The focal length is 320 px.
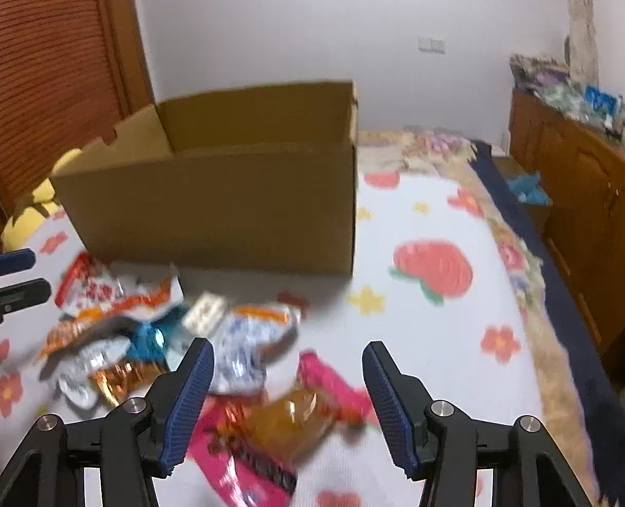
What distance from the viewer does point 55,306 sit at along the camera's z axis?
0.852 ft

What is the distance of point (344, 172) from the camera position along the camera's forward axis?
0.205m

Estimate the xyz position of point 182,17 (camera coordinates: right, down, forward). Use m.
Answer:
(-0.839, -1.619, 1.566)

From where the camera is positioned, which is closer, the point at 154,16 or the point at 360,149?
the point at 360,149

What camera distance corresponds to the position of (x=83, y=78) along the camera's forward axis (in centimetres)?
81.0

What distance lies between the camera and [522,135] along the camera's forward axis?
156.3cm

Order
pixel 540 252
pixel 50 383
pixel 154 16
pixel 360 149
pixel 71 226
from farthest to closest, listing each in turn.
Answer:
pixel 154 16, pixel 360 149, pixel 540 252, pixel 71 226, pixel 50 383

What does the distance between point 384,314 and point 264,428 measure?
0.429 ft

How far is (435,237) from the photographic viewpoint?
0.307 metres

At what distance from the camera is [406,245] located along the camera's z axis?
302 millimetres

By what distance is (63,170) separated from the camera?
0.256 metres

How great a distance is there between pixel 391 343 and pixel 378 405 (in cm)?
13.2

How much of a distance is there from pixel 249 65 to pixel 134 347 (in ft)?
6.835

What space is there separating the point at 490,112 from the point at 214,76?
1.890m

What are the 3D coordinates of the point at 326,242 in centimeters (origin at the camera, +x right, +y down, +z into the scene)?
(1.1, -0.8, 25.0)

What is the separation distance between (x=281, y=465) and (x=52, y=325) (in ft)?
0.907

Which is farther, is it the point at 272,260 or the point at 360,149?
the point at 360,149

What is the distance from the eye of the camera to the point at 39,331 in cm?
23.2

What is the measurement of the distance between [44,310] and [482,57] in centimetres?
228.3

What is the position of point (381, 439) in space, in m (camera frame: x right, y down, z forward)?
(0.044, 0.113, 0.166)

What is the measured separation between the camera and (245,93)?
0.389m

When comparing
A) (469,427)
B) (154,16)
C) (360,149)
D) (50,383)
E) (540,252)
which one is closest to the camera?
(469,427)
